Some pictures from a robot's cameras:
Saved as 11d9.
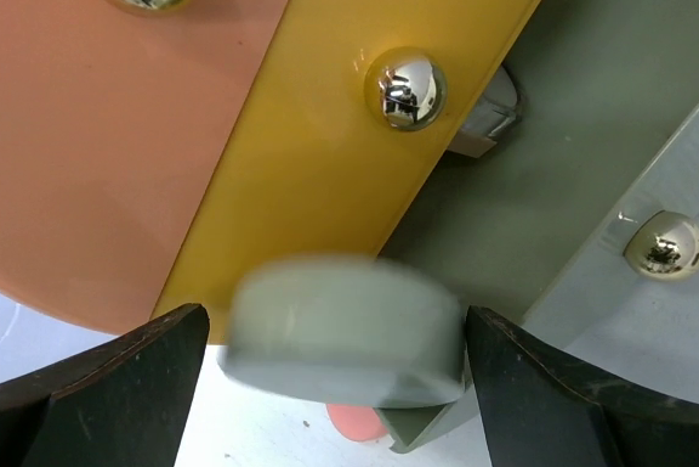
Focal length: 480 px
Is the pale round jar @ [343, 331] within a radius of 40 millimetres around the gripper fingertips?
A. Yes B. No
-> A
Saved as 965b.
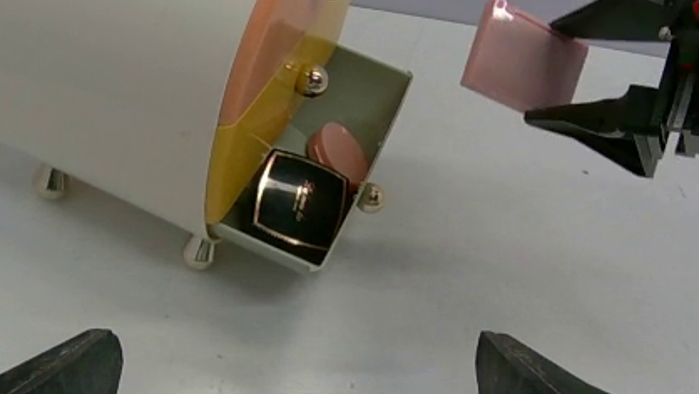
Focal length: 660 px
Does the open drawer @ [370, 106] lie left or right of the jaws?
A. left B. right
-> B
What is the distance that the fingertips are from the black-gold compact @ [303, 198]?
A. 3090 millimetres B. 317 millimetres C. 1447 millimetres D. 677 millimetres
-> B
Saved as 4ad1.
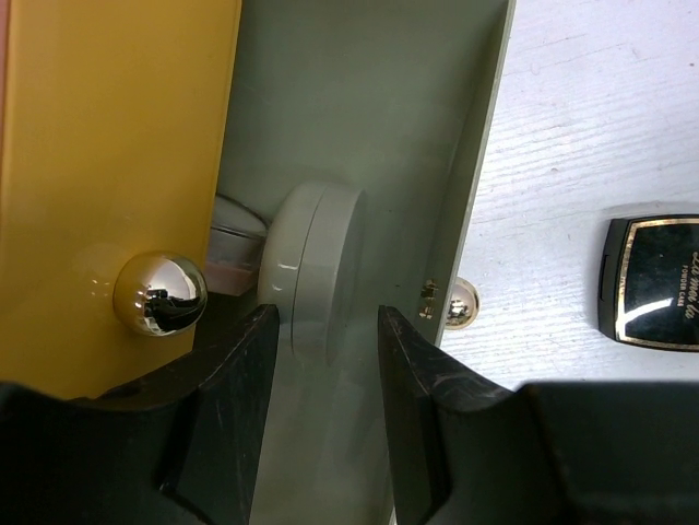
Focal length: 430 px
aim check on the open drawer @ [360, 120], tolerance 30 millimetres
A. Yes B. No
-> A
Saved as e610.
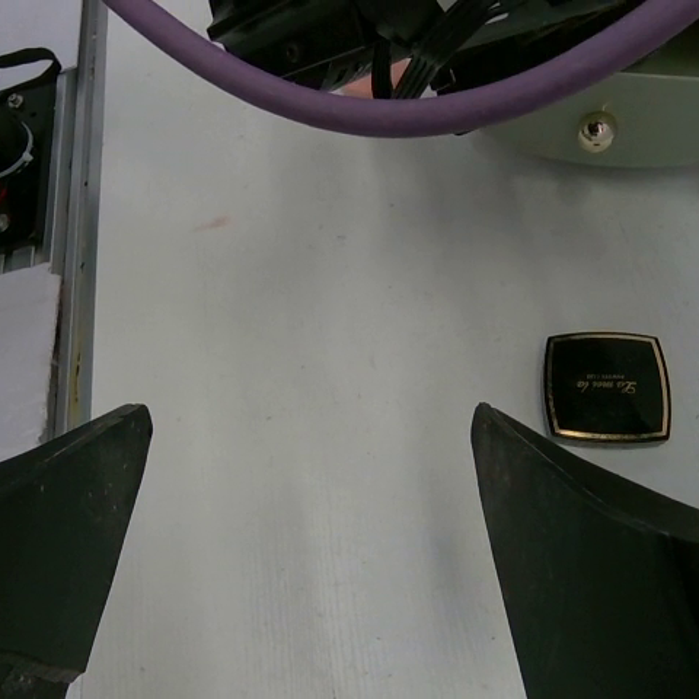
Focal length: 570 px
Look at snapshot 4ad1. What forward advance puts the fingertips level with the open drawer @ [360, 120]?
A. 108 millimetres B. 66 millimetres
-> A
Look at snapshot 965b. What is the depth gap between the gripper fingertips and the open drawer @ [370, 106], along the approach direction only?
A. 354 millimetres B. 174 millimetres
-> A
